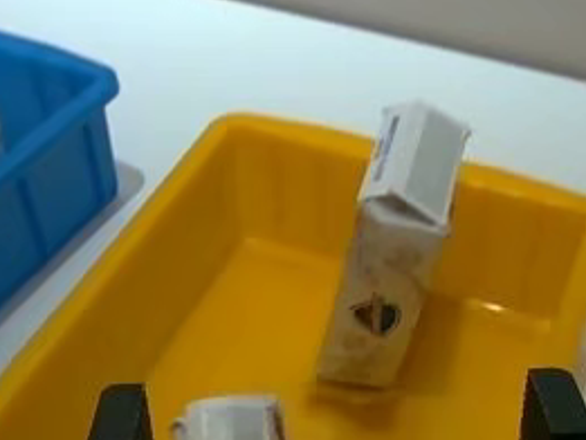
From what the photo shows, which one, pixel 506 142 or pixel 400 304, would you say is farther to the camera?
pixel 506 142

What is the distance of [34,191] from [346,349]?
6.60 inches

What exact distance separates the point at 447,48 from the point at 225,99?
15.2 cm

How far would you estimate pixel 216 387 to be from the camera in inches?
14.85

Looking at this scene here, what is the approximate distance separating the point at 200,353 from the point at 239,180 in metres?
0.085

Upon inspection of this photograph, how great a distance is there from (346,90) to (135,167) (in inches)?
5.39

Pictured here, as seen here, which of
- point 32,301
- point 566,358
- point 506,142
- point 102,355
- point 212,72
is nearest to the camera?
point 566,358

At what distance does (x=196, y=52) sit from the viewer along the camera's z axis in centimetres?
57.6

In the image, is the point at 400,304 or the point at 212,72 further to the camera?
the point at 212,72

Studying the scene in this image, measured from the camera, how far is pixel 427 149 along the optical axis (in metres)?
0.322

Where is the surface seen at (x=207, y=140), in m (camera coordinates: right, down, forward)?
(-0.038, -0.035, 0.396)

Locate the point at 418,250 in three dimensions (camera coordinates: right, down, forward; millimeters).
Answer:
(44, 11, 307)

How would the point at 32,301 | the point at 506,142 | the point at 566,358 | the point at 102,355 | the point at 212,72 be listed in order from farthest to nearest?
the point at 212,72
the point at 506,142
the point at 32,301
the point at 102,355
the point at 566,358

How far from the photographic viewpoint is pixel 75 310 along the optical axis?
32.3 centimetres

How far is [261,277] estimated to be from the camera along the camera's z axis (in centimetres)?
42.6

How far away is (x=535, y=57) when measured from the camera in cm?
55.9

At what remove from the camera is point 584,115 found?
20.25 inches

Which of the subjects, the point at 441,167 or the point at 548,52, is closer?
the point at 441,167

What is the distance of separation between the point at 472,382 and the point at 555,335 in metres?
0.074

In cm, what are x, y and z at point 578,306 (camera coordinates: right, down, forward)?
(10.4, 3.2, 31.8)

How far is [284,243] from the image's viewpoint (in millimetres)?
437

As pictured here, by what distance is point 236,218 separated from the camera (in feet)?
1.417

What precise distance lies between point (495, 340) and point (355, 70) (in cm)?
22.5
